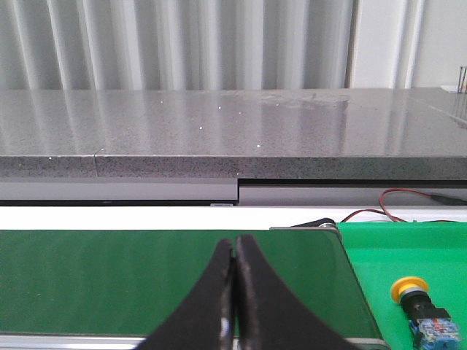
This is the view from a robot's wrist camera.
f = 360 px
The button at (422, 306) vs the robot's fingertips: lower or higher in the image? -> lower
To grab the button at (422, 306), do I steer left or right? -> right
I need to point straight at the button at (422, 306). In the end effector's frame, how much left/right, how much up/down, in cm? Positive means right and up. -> [17.9, -17.7]
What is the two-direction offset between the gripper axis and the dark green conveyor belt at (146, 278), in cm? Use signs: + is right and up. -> [-8.3, -14.3]
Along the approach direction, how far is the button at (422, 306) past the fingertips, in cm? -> 18.2
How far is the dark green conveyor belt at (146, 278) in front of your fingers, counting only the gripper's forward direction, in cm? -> 17.8
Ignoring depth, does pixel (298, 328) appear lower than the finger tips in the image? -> yes
